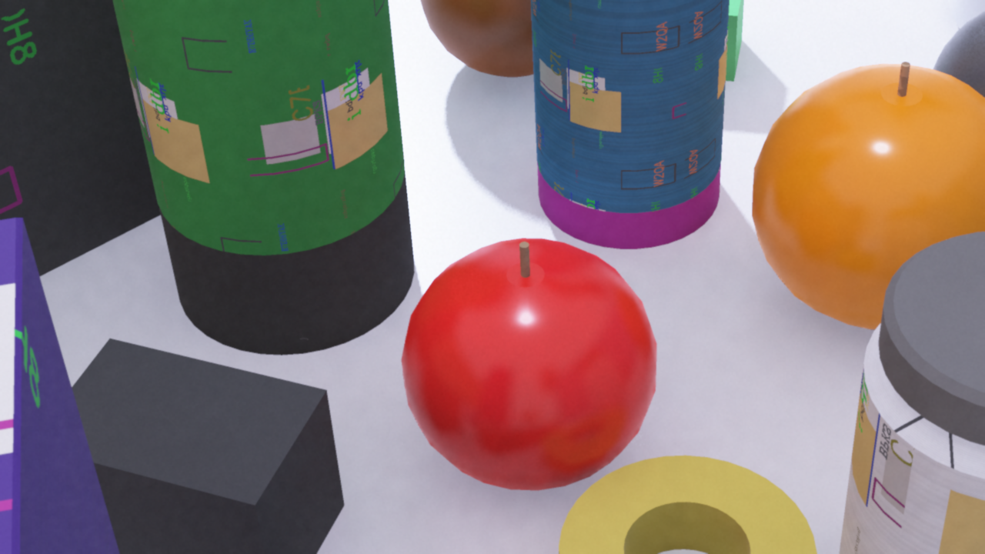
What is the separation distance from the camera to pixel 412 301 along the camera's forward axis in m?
0.544

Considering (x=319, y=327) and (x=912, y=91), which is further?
(x=319, y=327)

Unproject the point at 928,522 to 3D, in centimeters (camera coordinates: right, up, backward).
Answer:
(9.7, -5.4, -38.4)

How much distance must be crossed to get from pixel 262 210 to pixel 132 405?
0.072 meters

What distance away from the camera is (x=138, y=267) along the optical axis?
0.563 meters

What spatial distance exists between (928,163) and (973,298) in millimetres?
102

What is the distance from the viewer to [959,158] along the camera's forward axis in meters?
0.476

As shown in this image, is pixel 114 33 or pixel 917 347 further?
pixel 114 33

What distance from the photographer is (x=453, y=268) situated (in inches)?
18.30

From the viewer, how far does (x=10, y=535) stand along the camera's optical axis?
0.205 metres

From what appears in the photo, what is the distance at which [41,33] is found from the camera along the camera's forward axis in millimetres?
516

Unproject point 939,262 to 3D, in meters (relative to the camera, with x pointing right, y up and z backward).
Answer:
(0.100, 0.003, -0.390)

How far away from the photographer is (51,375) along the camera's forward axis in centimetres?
25.5

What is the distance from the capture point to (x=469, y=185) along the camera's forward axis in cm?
58.7

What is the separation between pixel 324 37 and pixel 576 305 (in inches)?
3.88

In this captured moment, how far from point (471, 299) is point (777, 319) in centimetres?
12.2

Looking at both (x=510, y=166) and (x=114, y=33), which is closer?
(x=114, y=33)

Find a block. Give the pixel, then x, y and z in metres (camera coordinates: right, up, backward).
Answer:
(208,455), at (-0.071, -0.045, -0.436)
